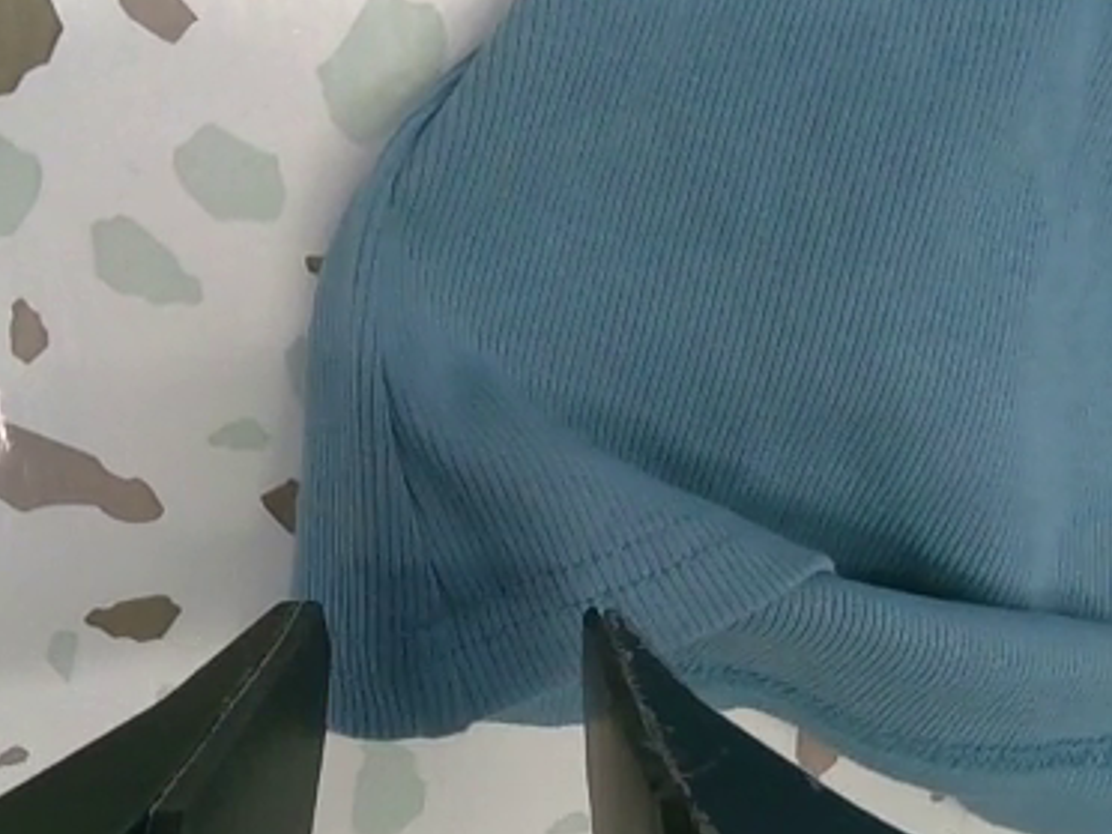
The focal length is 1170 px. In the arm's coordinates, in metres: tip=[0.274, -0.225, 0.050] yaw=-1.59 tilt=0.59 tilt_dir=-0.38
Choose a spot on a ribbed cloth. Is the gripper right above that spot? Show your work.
Ribbed cloth: pixel (898, 291)
Spot straight below the gripper: (424, 571)
Gap right in the image ≈ 0.075 m
Gap up in the image ≈ 0.037 m
Image right, in the arm's axes = (cos(yaw), sin(yaw)) = (cos(-1.59), sin(-1.59)) = (-0.019, -1.000)
Image up, in the arm's axes = (-sin(yaw), cos(yaw)) = (1.000, -0.019)
Move = gap right * image right + gap up * image up = 0.075 * (-0.019, -1.000) + 0.037 * (1.000, -0.019) = (0.036, -0.076) m
Goal = tip + move = (0.274, -0.225) + (0.036, -0.076) = (0.310, -0.301) m
Distance to move = sqrt(0.036^2 + (-0.076)^2) = 0.084 m
Lined up (within 0.02 m)? 0.084 >= 0.02, so no
